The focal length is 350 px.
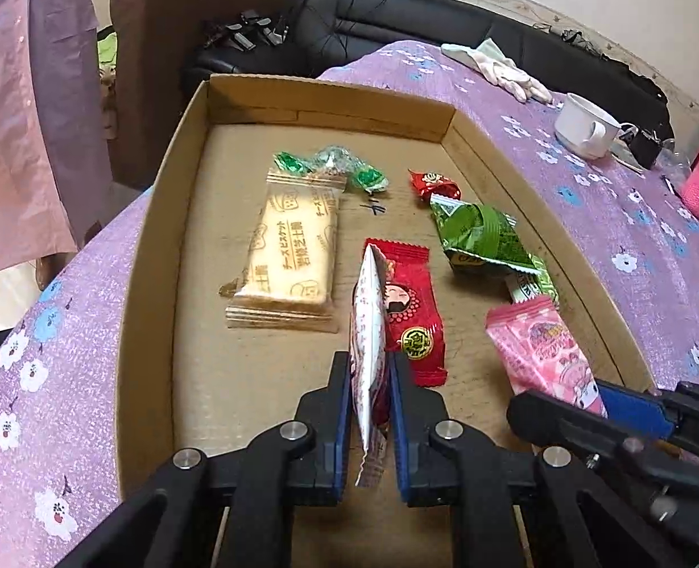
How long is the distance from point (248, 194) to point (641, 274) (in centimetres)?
31.3

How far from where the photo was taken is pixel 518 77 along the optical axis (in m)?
0.445

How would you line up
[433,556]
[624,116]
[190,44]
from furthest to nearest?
[624,116], [190,44], [433,556]

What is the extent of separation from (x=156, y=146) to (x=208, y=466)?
137.6cm

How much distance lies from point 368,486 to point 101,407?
10.4 cm

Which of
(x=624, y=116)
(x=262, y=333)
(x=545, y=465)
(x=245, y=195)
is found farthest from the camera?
(x=624, y=116)

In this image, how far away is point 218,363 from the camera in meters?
0.128

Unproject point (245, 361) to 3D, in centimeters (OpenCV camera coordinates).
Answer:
(-4.1, 3.0, 13.1)

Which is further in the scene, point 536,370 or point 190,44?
point 190,44

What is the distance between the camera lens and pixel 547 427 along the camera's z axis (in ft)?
0.314

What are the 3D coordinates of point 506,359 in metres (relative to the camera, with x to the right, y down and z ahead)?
(0.059, 0.029, 0.120)

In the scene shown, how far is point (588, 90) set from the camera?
1.071 m

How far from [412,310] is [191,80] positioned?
1.302 meters

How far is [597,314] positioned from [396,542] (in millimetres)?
147

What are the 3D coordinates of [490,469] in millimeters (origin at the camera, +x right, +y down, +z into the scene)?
(29, 40, 62)

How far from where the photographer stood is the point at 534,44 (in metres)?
1.052

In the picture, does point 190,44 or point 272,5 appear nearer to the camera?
point 190,44

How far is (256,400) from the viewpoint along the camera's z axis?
123 millimetres

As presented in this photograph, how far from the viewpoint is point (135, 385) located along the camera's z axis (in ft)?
0.295

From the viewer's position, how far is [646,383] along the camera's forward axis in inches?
4.64

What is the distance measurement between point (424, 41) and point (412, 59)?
987 millimetres

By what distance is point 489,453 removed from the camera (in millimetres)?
67

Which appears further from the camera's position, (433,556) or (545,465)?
(433,556)
